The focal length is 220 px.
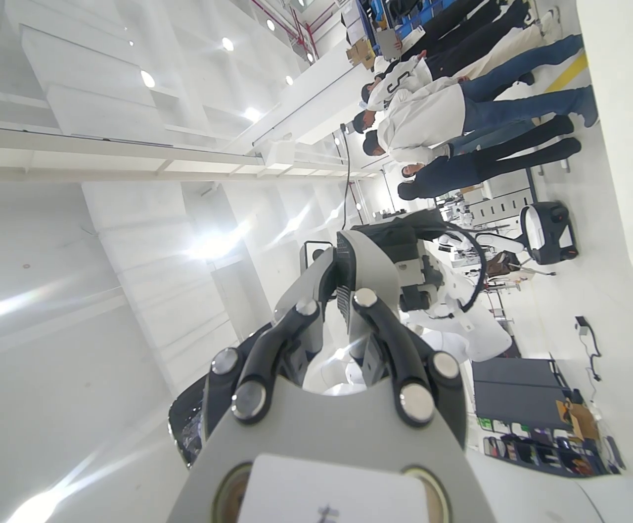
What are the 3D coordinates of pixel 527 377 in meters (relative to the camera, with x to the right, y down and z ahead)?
(3.930, 2.703, 4.510)

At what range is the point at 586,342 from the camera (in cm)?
260.8

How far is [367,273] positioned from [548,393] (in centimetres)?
628.5

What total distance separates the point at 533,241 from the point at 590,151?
116.5 centimetres

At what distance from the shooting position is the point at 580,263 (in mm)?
2318

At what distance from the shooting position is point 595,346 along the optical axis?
2413 millimetres

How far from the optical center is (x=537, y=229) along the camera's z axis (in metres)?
2.427

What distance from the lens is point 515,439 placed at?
4242mm

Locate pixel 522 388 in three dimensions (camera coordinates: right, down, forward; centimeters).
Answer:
(374.4, 287.0, 440.9)

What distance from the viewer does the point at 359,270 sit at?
10.2 cm

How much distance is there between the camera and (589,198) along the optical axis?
1.864m

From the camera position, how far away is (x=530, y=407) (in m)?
4.134

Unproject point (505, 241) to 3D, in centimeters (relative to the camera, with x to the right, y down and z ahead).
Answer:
(216.5, -3.4, 280.8)

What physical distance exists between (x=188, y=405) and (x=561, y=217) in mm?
3257

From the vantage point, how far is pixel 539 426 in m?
3.894
